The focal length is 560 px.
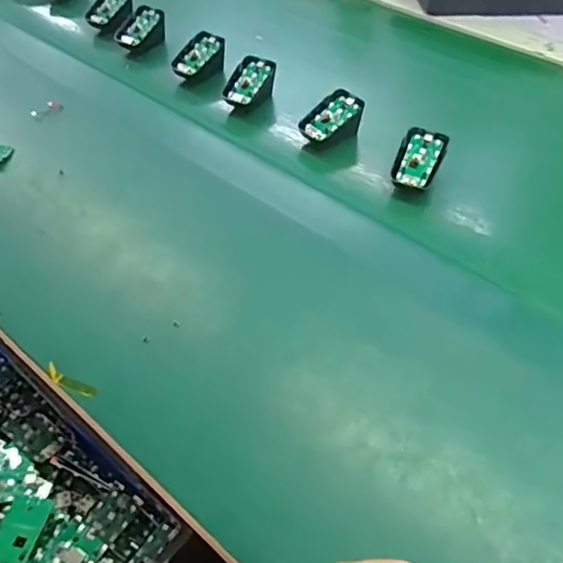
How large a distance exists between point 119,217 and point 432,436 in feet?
1.12

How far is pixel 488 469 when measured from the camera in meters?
0.37

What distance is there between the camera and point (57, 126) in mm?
642

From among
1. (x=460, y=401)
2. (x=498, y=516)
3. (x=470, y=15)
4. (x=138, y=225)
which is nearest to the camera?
(x=498, y=516)

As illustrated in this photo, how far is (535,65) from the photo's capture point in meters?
0.82

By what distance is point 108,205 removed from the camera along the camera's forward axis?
1.789 ft

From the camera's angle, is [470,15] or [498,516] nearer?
[498,516]

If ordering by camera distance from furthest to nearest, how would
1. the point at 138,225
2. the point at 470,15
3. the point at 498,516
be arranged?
the point at 470,15 > the point at 138,225 > the point at 498,516

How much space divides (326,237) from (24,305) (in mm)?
268

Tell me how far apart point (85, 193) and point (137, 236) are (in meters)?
0.09

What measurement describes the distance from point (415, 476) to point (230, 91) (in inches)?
18.30

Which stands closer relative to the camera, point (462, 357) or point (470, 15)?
point (462, 357)

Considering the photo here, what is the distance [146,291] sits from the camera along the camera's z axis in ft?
1.55

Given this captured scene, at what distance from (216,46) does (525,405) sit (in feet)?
1.80

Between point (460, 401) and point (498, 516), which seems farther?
point (460, 401)

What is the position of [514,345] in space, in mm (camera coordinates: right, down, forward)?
(184, 51, 440)

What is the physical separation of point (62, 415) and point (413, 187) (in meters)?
0.40

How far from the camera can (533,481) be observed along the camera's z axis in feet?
1.20

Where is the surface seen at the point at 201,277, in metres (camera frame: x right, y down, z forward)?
(-0.070, -0.003, 0.483)

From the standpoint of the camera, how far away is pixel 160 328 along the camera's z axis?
453 mm

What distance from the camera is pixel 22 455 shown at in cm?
48.6

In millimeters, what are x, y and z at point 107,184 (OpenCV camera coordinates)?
(-175, -98, 561)

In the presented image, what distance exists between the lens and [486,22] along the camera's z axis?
0.80 meters
